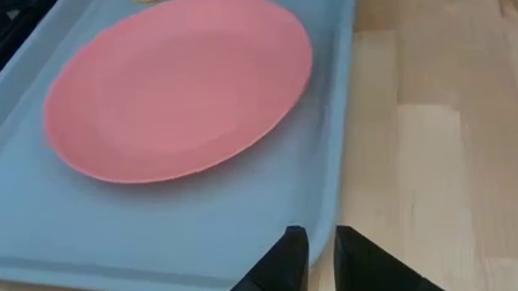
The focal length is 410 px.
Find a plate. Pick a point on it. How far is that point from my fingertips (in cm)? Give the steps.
Where the fingertips would meet: pixel (317, 248), depth ≈ 11.0 cm
Plate: pixel (183, 84), depth ≈ 39.4 cm
Ahead = object depth - fingertip depth = 39.4 - 11.0 = 28.4 cm
Right of the fingertips ≈ -10.4 cm
Down from the fingertips ≈ -11.0 cm
Distance = √(ahead² + right² + down²) = √(28.4² + (-10.4)² + (-11.0)²) = 32.2 cm
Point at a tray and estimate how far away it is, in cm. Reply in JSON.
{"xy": [3, 217], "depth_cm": 33.5}
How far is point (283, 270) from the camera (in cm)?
7.8
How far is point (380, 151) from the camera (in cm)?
31.1
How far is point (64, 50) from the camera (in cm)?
47.8
